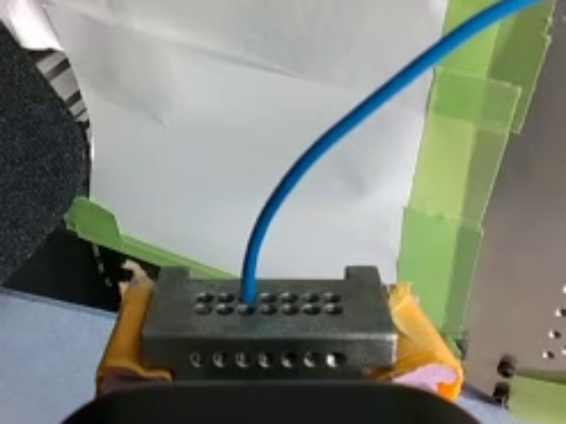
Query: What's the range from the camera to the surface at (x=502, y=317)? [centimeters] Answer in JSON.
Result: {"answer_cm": 41.4}
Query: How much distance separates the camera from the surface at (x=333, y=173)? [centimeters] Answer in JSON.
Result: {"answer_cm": 39.9}
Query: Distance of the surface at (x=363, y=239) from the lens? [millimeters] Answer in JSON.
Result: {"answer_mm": 424}
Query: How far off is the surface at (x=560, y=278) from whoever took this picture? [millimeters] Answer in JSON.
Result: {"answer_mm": 373}
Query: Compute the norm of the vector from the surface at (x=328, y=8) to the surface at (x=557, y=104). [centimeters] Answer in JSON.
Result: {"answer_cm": 11.3}
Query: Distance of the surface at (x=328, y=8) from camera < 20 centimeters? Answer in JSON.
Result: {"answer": false}
